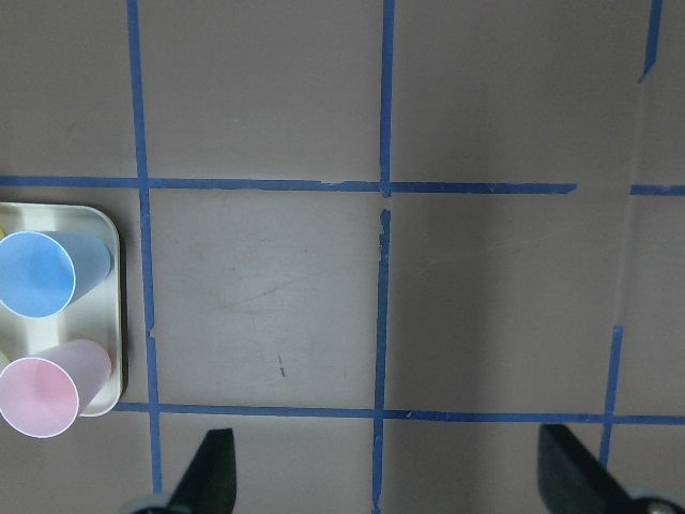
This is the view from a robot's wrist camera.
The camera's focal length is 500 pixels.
I'd like the distance from the camera to point (x=664, y=399).
51.7 centimeters.
Say the depth of point (x=427, y=99).
47.1 centimeters.
What distance separates point (x=148, y=373) from the camera?
52.6 centimeters.
What's the as-the-crow-flies distance from point (x=15, y=350) to point (x=427, y=99)?
49.6 centimeters.
From point (x=575, y=35), how far is point (x=148, y=373)?
53.8 centimeters.
Depth of point (x=575, y=35) from the viewer?
45.8 centimeters.
Could you work out the distance between point (x=119, y=201) and point (x=664, y=399)?
59.5 centimeters.
